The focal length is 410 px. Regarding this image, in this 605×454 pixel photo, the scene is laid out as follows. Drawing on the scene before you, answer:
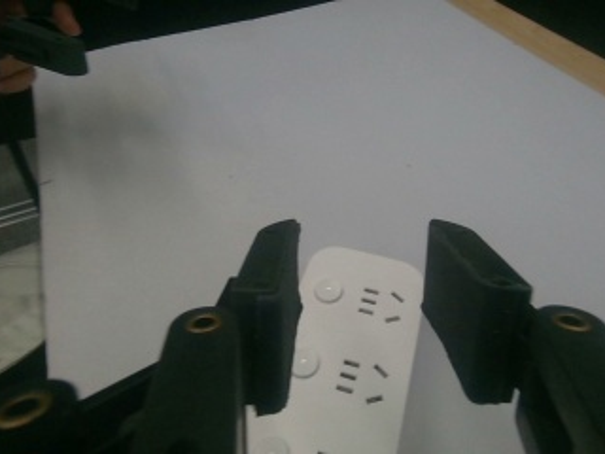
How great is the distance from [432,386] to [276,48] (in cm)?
39.7

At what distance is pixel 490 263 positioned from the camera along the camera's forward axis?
8.0cm

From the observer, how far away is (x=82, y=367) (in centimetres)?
23.3

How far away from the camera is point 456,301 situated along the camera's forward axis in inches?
3.24

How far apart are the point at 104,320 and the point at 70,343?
0.069ft

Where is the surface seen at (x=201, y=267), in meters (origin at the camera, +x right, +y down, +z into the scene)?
(-0.067, 0.027, 0.276)

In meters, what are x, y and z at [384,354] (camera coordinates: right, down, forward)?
(0.040, 0.062, 0.198)

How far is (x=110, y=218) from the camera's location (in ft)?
1.006

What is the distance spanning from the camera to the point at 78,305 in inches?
10.21

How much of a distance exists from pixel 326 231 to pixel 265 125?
0.447ft

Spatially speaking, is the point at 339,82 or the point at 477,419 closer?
the point at 477,419

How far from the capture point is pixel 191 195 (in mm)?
320

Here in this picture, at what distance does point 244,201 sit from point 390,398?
0.182 m

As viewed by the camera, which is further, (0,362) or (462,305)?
(0,362)

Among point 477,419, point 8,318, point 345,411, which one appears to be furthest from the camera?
point 8,318

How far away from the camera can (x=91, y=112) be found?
39.5 centimetres

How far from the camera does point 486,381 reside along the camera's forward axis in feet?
0.246
